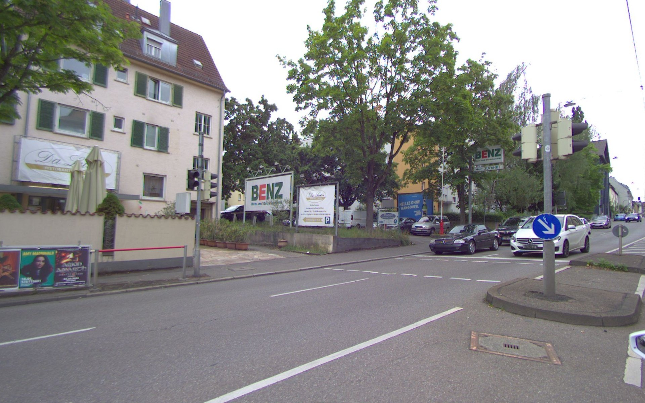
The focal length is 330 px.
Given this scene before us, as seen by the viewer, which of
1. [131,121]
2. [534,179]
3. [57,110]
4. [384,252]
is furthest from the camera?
[534,179]

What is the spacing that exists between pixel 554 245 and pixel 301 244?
33.8 feet

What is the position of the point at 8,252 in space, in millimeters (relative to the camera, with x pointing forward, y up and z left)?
(7133, -994, 6827)

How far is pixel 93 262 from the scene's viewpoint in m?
9.60

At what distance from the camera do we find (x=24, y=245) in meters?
7.30

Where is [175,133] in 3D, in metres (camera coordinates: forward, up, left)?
(21.22, 4.31, 9.57)

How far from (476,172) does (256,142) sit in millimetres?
16781

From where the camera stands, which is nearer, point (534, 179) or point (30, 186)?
point (30, 186)

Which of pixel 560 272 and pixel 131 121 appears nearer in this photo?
pixel 560 272

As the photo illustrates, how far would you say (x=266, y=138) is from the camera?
26637 mm

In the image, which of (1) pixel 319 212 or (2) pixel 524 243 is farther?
(1) pixel 319 212

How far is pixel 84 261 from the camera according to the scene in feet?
25.7

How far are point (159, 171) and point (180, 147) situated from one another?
2033 mm

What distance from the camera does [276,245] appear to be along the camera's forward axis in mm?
17110

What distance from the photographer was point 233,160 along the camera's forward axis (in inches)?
1145

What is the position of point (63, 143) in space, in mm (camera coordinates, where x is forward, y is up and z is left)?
(16927, 2970, 13384)

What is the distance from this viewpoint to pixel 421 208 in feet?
101

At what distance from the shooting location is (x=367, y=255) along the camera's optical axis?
13940 millimetres

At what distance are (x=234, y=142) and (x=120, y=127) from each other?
9323mm

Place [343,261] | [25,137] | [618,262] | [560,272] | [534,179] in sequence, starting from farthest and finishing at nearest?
[534,179]
[25,137]
[343,261]
[618,262]
[560,272]

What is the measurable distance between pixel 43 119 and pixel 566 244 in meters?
24.3

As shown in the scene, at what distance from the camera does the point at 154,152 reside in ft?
66.6

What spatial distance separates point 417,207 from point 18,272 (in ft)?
93.5
